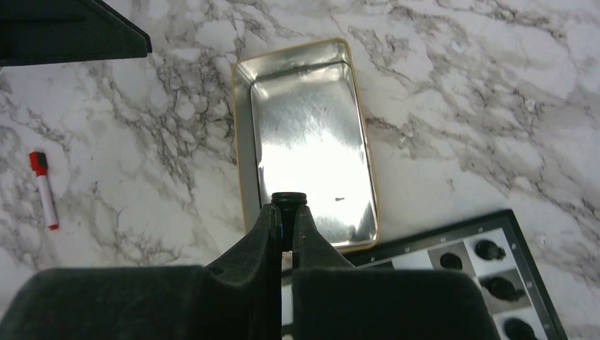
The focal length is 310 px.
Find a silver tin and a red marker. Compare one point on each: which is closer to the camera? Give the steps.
Silver tin: pixel (303, 148), depth ≈ 32.3 cm
Red marker: pixel (36, 156), depth ≈ 38.9 cm
Comparison: 32.3 < 38.9
Closer: silver tin
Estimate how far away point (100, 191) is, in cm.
37.3
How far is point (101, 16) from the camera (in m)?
0.18
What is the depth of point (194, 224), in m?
0.34
